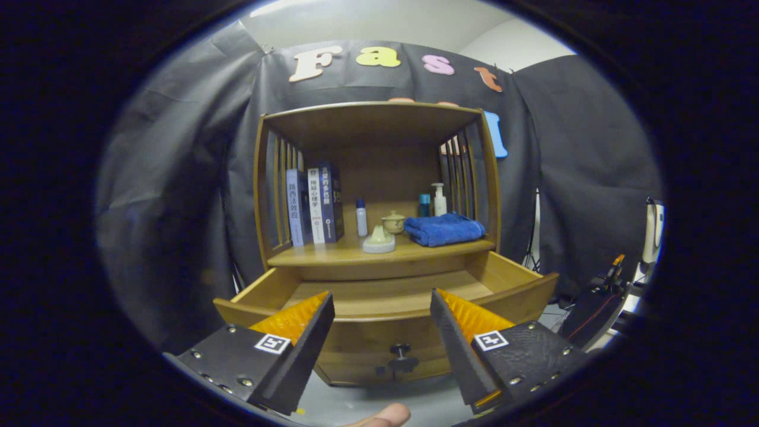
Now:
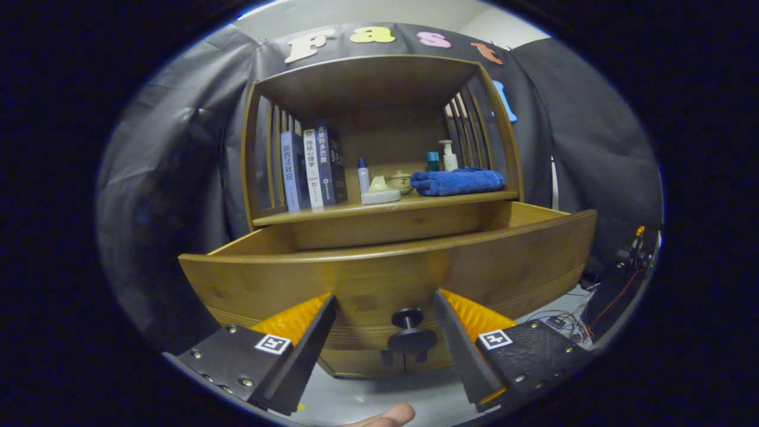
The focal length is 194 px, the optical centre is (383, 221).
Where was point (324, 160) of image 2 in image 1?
[327, 201]
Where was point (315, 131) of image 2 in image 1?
[319, 171]
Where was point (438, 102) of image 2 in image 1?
[435, 142]
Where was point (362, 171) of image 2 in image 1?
[360, 211]
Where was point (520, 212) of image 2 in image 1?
[495, 262]
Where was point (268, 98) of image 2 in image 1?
[275, 133]
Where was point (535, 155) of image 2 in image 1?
[520, 189]
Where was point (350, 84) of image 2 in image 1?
[355, 126]
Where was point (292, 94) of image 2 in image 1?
[297, 130]
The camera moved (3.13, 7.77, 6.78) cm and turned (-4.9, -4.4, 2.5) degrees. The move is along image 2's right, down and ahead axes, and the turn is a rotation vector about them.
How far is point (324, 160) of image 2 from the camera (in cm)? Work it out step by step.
In image 1: (327, 201)
Lens distortion: too large to triangulate
Depth ≈ 47.2 cm
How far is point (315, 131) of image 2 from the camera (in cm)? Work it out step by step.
In image 1: (319, 171)
Lens distortion: too large to triangulate
Depth ≈ 45.5 cm
